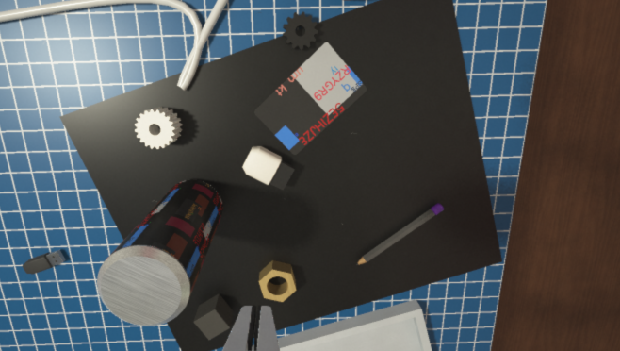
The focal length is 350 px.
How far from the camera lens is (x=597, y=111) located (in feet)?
3.73

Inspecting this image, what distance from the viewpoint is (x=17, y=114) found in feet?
0.93

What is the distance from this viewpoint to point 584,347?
140.2cm

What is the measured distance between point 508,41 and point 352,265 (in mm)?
243

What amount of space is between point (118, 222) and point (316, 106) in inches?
8.42

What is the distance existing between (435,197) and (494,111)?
9.2 cm

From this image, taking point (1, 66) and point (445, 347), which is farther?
point (445, 347)

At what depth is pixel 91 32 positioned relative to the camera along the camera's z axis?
0.892ft

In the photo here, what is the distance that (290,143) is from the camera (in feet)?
1.02

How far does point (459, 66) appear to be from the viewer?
0.31m

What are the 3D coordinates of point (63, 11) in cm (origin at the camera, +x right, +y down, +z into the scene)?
(-19.9, -13.2, 26.6)

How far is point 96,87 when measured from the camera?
284mm

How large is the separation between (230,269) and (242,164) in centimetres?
10.8

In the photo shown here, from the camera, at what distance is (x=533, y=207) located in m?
1.21

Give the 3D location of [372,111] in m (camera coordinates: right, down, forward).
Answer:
(0.054, -0.056, 0.311)
